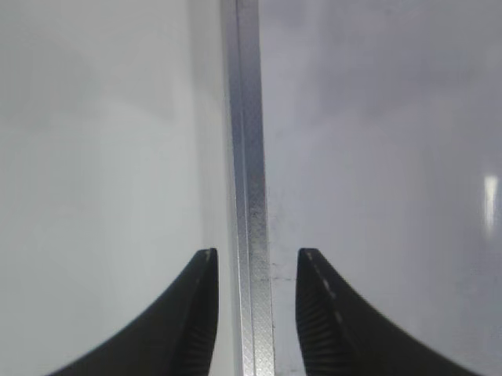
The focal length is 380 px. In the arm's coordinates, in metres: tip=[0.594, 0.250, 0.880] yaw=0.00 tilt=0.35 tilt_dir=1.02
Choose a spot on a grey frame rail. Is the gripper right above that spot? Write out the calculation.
Grey frame rail: pixel (249, 196)
Going straight down, the gripper lands at: (227, 233)
Gap right in the image: about 0.012 m
Gap up in the image: about 0.019 m
Image right, in the arm's axes = (cos(yaw), sin(yaw)) = (cos(0.00), sin(0.00)) = (1.000, 0.000)
Image up, in the arm's axes = (-sin(yaw), cos(yaw)) = (0.000, 1.000)
Move = gap right * image right + gap up * image up = 0.012 * (1.000, 0.000) + 0.019 * (0.000, 1.000) = (0.012, 0.019) m
Target = tip + move = (0.594, 0.250) + (0.012, 0.019) = (0.606, 0.269) m
Length of the move = sqrt(0.012^2 + 0.019^2) = 0.022 m
Lined up (within 0.02 m)? 0.022 >= 0.02, so no
